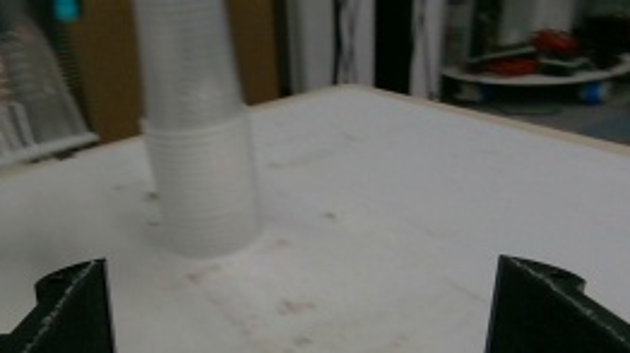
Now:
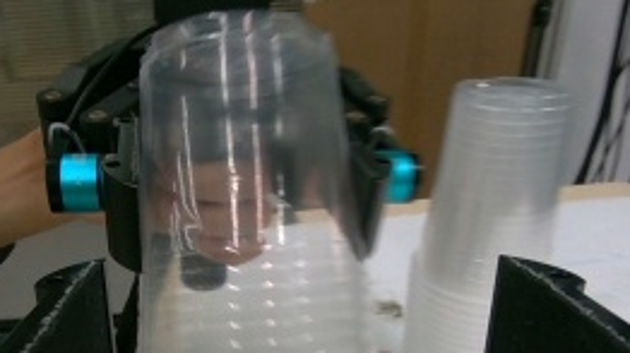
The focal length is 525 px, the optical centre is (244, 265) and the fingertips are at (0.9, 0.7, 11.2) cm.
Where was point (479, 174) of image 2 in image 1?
[163, 20]
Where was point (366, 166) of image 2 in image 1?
out of view
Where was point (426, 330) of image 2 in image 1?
[165, 173]
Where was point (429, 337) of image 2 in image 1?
[168, 178]
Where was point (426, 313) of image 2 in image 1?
[161, 157]
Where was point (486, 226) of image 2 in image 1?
[179, 62]
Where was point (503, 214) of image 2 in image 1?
[190, 52]
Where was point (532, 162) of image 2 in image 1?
[198, 5]
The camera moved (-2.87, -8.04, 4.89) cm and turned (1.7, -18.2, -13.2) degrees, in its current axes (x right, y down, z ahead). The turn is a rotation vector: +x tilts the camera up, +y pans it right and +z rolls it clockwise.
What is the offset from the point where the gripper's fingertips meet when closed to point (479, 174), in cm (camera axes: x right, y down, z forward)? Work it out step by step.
Same point in image 1: (163, 20)
Lens distortion: small
Corrected for the turn = (163, 20) rotated by (-1.7, 18.2, 13.2) degrees = (387, 42)
Shift in y = 42 - 174 = -132 px
Pixels from centre = 42 - 265 = -223 px
Depth = (focal length * move down - pixels from centre * move ahead) / shift = (525 * (-8.04) - (-223) * 4.89) / (-132) = (-4221 - (-1090.47)) / (-132) = -3130.53 / (-132) = 23.7 cm
Right of the camera = (x - centre x) * depth / focal length = (479 - 244) * 23.7 / 525 = 10.6 cm
Down from the camera = (y - centre y) * depth / focal length = (174 - 265) * 23.7 / 525 = -4.1 cm
From the fingertips = (right, down, depth) - fingertips = (10.6, -4.1, 23.7) - (0.9, 0.7, 11.2) = (9.7, -4.8, 12.5) cm
Between the fingers? no
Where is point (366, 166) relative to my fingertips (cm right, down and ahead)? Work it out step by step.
Same point in image 1: out of view, so can't triangulate
Estimated depth: about 14.0 cm
Right of the camera = (x - centre x) * depth / focal length = (366 - 244) * 14.0 / 525 = 3.3 cm
Down from the camera = (y - centre y) * depth / focal length = (166 - 265) * 14.0 / 525 = -2.6 cm
From the fingertips = (right, down, depth) - fingertips = (3.3, -2.6, 14.0) - (0.9, 0.7, 11.2) = (2.4, -3.3, 2.8) cm
Between the fingers? no
